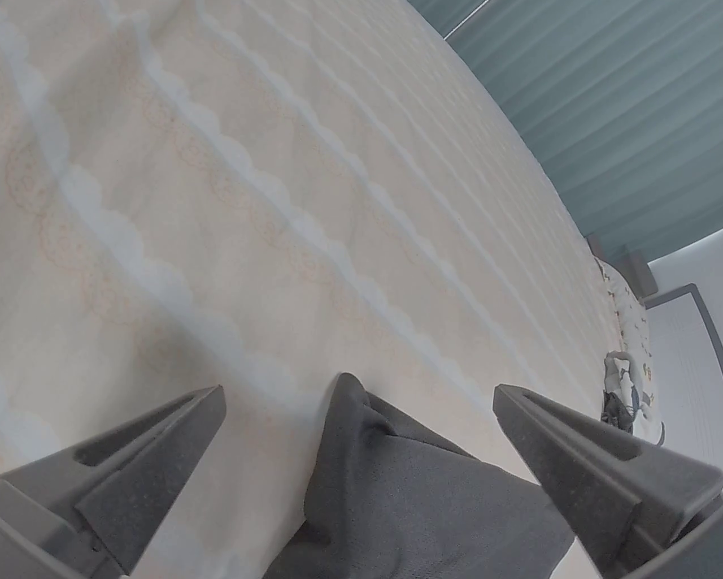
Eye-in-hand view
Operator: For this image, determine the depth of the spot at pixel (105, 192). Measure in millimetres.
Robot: About 92 mm.
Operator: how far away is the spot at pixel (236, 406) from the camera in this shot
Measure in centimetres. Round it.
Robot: About 11 cm.
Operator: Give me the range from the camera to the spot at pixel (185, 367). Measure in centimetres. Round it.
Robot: About 10 cm.
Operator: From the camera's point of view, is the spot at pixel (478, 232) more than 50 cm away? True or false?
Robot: False.
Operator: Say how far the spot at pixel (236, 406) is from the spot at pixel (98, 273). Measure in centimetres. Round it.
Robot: About 7 cm.
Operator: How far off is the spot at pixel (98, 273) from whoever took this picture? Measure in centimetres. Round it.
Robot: About 9 cm.
